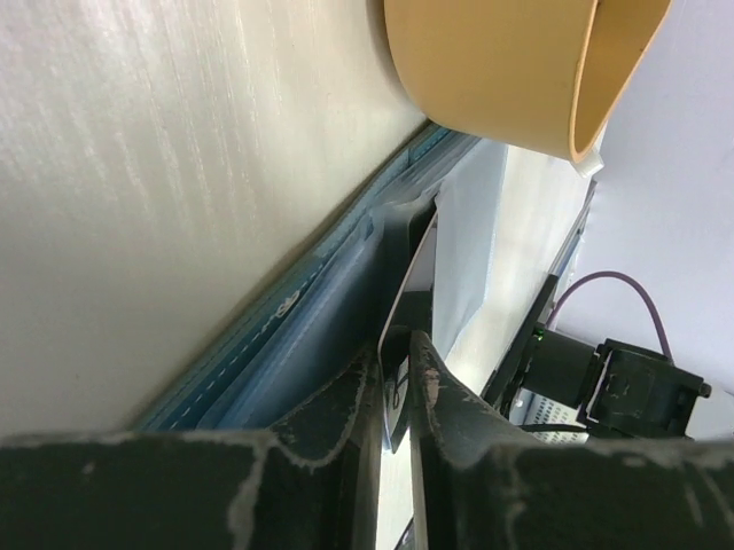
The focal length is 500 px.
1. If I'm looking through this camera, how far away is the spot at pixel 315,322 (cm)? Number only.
10.8
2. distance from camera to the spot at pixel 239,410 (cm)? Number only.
9.2
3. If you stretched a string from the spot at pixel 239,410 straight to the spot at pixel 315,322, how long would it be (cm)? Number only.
2.5
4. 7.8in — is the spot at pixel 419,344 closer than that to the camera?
Yep.
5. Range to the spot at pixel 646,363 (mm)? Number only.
399
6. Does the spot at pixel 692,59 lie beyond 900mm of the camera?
Nope.
